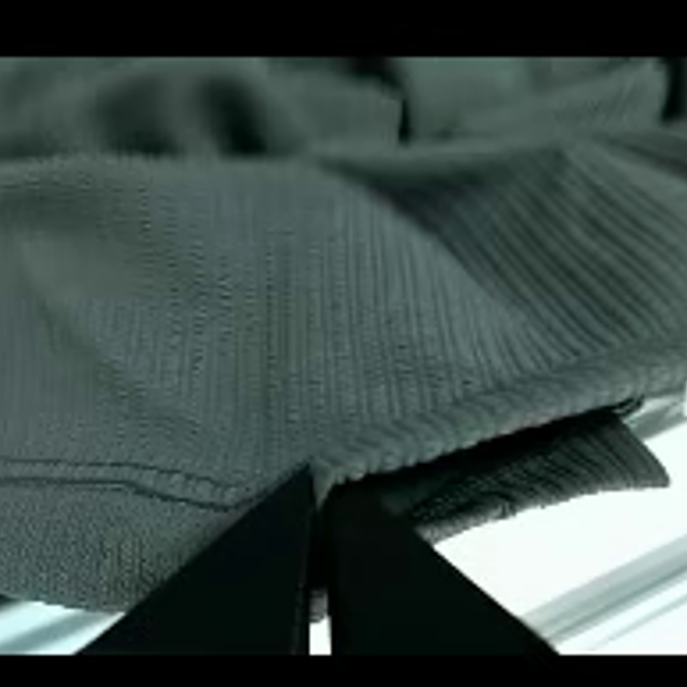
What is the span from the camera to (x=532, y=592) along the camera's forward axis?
1.295 ft

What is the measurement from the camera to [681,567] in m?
0.42

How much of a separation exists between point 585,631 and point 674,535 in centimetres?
6.6

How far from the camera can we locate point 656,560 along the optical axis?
41.9 cm

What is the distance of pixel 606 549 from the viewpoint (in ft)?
1.34

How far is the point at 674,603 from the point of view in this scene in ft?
1.38

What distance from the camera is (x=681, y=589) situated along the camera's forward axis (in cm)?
42.2

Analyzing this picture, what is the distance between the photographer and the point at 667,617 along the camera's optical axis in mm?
419

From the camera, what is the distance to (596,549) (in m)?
0.41

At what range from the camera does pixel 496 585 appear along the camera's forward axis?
0.39 metres

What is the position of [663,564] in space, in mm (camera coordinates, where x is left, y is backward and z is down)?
(-155, -421, 107)

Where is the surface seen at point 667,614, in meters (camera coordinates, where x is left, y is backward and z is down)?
(-0.156, -0.418, 0.131)

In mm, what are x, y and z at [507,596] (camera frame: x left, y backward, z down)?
(-74, -390, 115)
